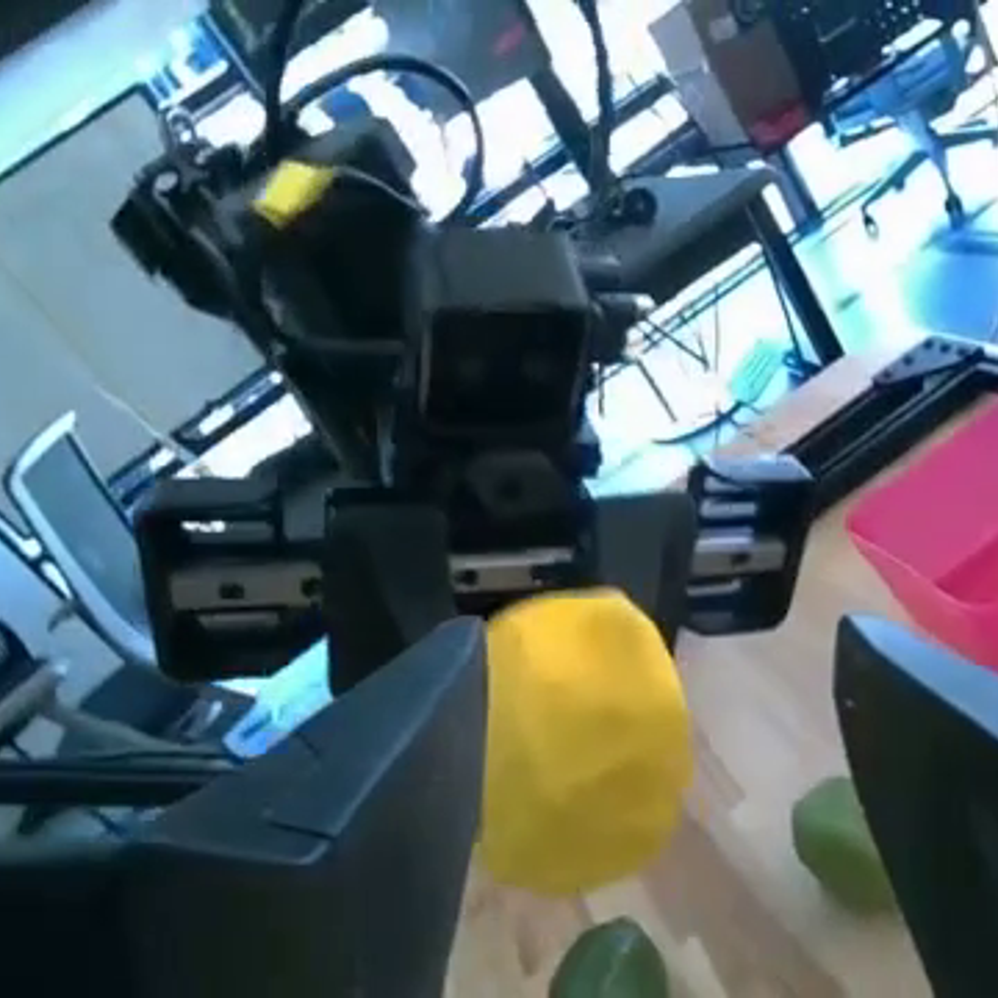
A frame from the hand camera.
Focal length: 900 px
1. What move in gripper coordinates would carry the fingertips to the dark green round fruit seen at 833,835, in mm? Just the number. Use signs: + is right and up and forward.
(+88, -204, +203)
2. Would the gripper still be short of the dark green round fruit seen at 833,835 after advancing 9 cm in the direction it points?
Yes
